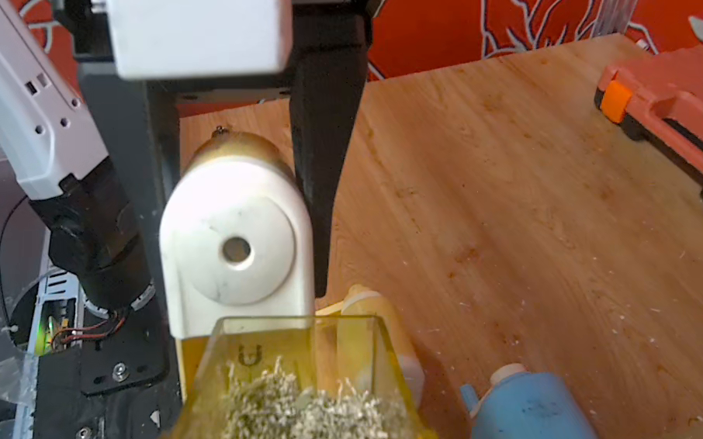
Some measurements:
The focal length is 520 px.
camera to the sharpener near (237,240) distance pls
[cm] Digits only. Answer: 15.0
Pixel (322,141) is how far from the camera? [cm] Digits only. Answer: 16.6
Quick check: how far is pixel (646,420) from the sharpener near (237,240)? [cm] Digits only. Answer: 39.8
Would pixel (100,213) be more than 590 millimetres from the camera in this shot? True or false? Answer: false
